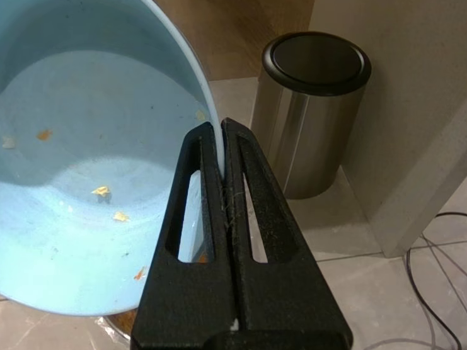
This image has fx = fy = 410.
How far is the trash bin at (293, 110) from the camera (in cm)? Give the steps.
True size ≈ 19.4 cm
Opposite edges: (256, 98), (350, 130)
Size in pixels = √((350 − 256)² + (130 − 98)²) = 99 px
Distance from the camera = focal length × true size ÷ size in pixels = 410 × 19.4 ÷ 99 = 80.3 cm
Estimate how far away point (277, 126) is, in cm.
81.1
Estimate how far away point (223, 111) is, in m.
1.148
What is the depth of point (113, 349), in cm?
72.6
